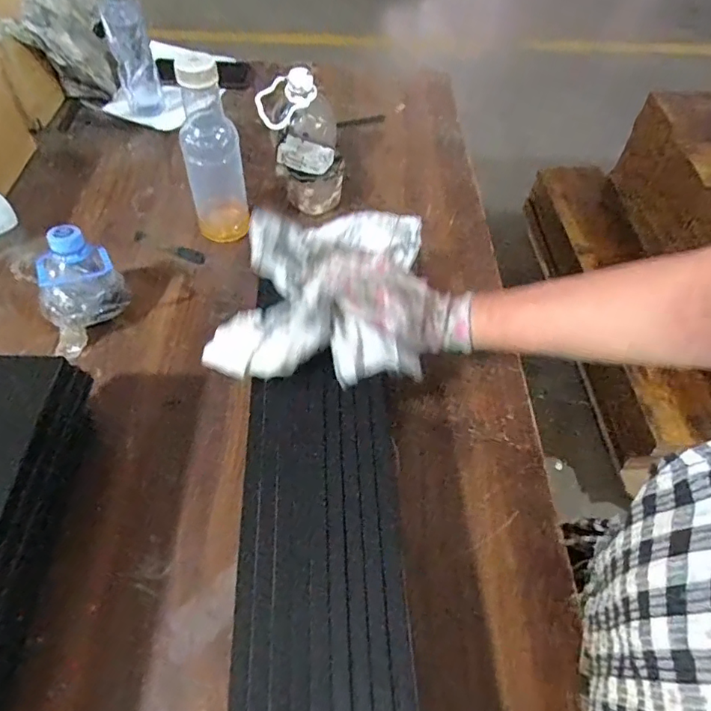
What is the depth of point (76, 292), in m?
0.506
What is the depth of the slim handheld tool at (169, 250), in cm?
65.0
